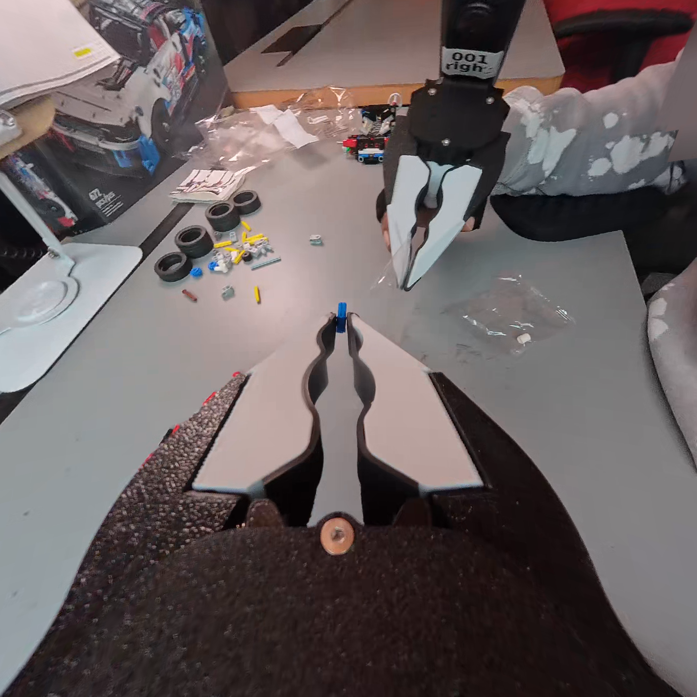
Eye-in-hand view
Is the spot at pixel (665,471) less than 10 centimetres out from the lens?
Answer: nope
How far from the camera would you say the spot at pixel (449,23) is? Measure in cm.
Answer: Maybe 17.4 centimetres.
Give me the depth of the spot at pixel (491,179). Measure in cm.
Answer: Looks like 21.8 centimetres.
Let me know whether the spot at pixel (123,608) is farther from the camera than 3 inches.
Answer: nope
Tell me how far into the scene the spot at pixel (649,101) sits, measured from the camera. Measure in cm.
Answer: 28.4 centimetres.
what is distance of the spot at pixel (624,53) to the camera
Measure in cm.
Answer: About 62.6 centimetres.
